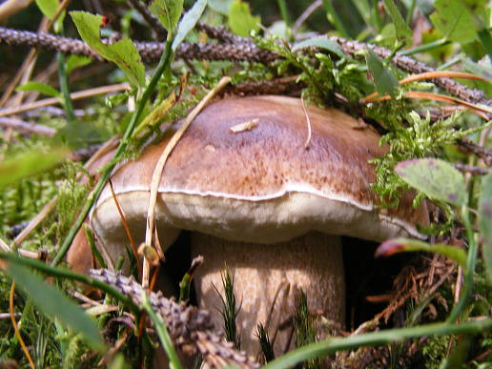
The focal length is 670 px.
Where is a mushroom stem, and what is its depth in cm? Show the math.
Location: (271, 282)
Edges: (194, 280), (343, 282)
Size in pixels = √((343 − 194)² + (282 − 280)²) = 149 px
Real size ≈ 4.7 cm
Depth = focal length × real size ÷ size in pixels = 670 × 4.7 ÷ 149 = 21.1 cm
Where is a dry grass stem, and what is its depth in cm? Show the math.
Location: (161, 166)
Edges: (142, 284), (224, 76)
Size in pixels = √((224 − 142)² + (284 − 76)²) = 224 px
Real size ≈ 6.3 cm
Depth = focal length × real size ÷ size in pixels = 670 × 6.3 ÷ 224 = 18.8 cm
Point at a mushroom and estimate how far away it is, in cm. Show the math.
Location: (261, 208)
Edges: (95, 205), (424, 208)
Size in pixels = √((424 − 95)² + (208 − 205)²) = 329 px
Real size ≈ 9.5 cm
Depth = focal length × real size ÷ size in pixels = 670 × 9.5 ÷ 329 = 19.3 cm
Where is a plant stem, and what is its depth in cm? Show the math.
Location: (116, 156)
Edges: (53, 265), (170, 40)
Size in pixels = √((170 − 53)² + (265 − 40)²) = 254 px
Real size ≈ 7.3 cm
Depth = focal length × real size ÷ size in pixels = 670 × 7.3 ÷ 254 = 19.3 cm
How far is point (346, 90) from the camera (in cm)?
23.1
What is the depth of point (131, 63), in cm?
19.6
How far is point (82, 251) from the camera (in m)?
0.225
